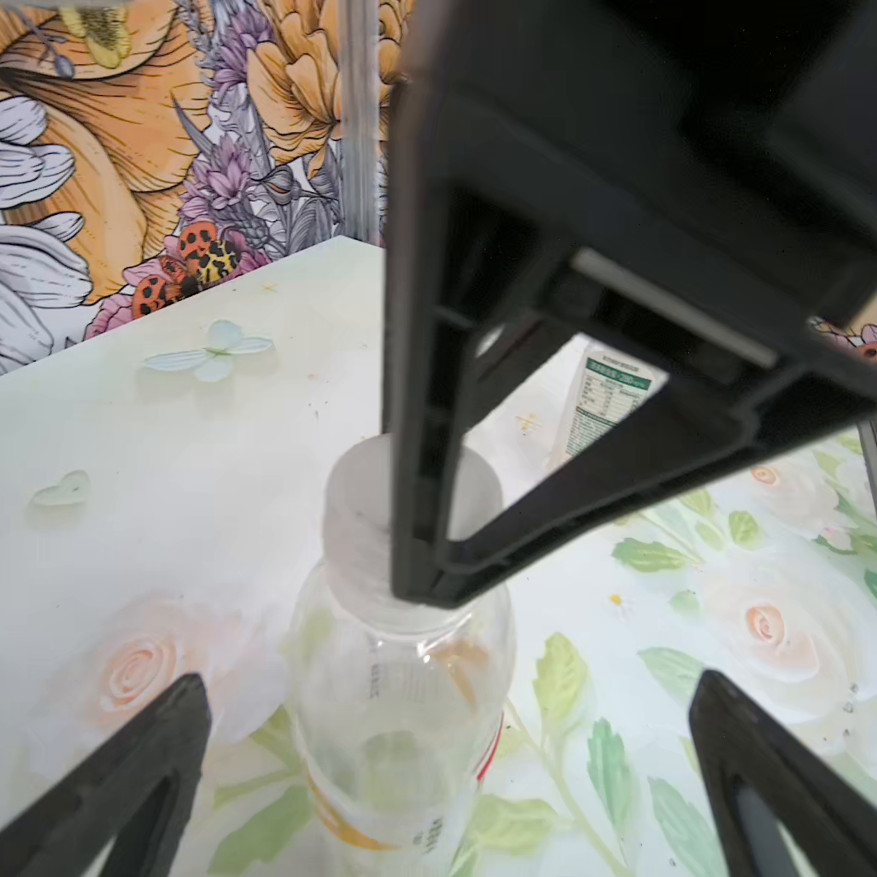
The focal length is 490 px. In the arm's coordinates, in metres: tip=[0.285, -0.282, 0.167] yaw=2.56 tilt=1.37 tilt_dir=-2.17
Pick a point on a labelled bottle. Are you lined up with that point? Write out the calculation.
Labelled bottle: pixel (405, 817)
Spot straight below the gripper: (457, 702)
Offset right in the picture ~ -0.007 m
Offset up in the picture ~ -0.001 m
Picture right, in the arm's axes = (cos(yaw), sin(yaw)) = (cos(2.56), sin(2.56)) = (-0.836, 0.549)
Picture up, in the arm's axes = (-sin(yaw), cos(yaw)) = (-0.549, -0.836)
Move = offset right * picture right + offset up * picture up = -0.007 * (-0.836, 0.549) + (-0.001) * (-0.549, -0.836) = (0.006, -0.003) m
New position = tip + move = (0.285, -0.282) + (0.006, -0.003) = (0.291, -0.285) m
Distance to move = sqrt(0.006**2 + (-0.003)**2) = 0.007 m
Lined up (within 0.02 m)? 0.007 < 0.02, so yes
